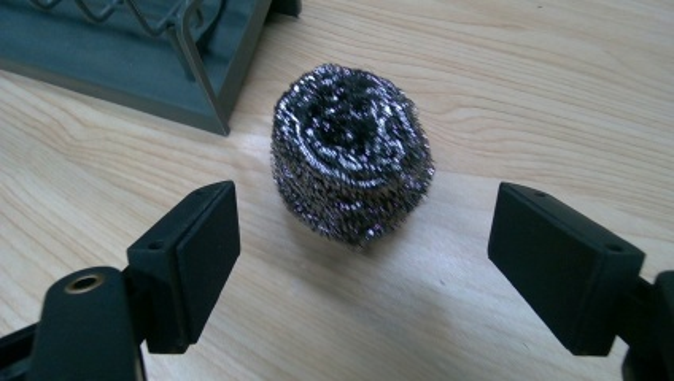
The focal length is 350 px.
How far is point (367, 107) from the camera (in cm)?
11.1
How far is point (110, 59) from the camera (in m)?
0.164
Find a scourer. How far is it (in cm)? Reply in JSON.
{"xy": [352, 154], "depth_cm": 10.4}
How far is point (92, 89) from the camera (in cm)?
17.0
